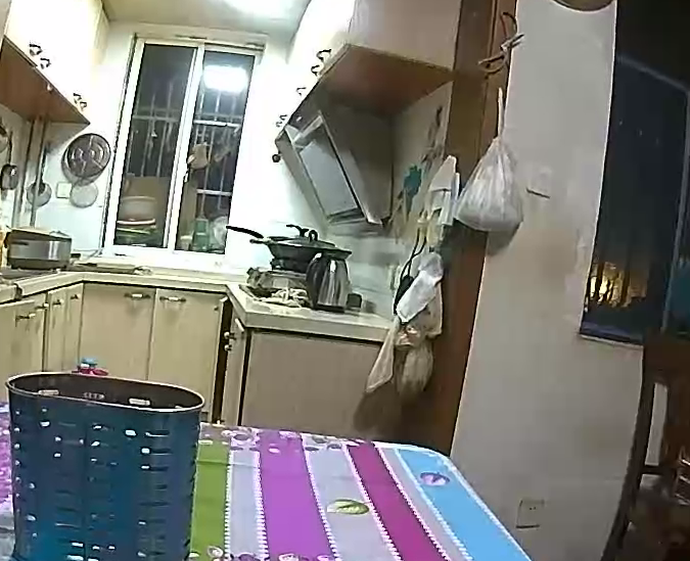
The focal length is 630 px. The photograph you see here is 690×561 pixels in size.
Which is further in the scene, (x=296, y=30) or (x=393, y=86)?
(x=296, y=30)

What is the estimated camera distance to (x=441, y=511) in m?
0.657

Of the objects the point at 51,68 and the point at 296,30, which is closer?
the point at 51,68

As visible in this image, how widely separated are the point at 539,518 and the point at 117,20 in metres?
3.534

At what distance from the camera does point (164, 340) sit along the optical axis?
3212mm

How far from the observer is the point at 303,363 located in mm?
1911

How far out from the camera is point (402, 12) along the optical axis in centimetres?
193.0

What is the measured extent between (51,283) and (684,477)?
7.847 feet

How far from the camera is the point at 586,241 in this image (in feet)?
5.898

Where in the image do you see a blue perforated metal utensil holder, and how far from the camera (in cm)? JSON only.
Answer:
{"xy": [103, 483], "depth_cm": 40.9}

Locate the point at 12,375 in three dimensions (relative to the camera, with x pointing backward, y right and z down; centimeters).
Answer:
(-196.0, -115.9, 27.9)

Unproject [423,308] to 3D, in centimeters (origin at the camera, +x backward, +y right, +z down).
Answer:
(-176.5, 22.1, 7.5)

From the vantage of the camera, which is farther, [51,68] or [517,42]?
[51,68]

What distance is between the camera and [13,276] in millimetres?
2492

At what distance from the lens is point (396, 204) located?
2.520 m

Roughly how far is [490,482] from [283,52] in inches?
116.96

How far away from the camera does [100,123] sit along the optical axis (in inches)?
138.88

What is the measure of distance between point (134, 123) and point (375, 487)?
346.2cm
